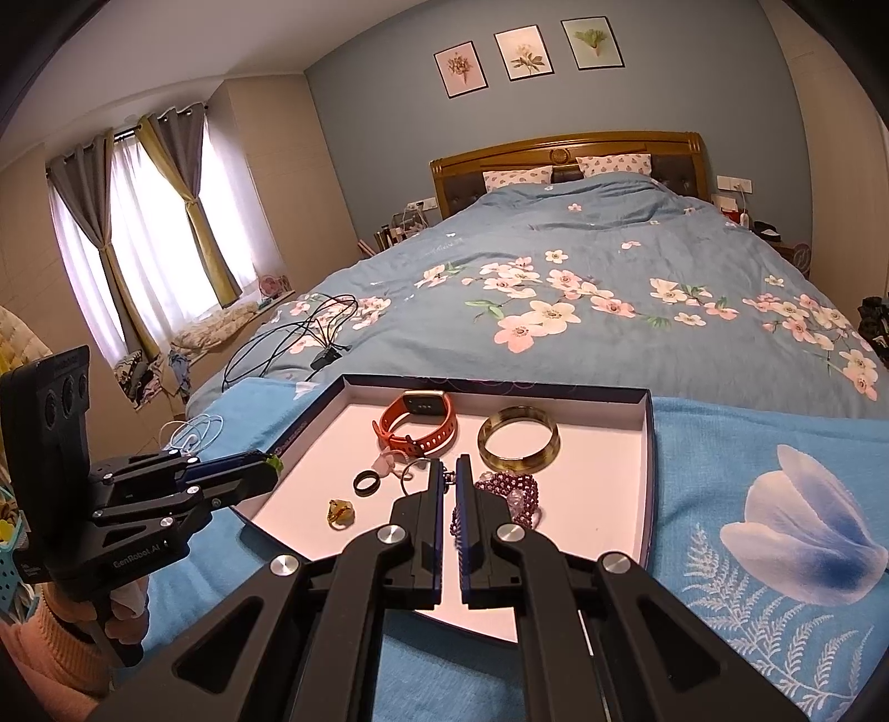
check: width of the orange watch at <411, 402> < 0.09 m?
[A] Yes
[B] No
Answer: [A]
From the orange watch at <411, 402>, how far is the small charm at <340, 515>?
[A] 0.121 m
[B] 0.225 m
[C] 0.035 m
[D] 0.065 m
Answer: [A]
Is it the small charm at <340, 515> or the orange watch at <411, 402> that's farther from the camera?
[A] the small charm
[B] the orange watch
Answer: [B]
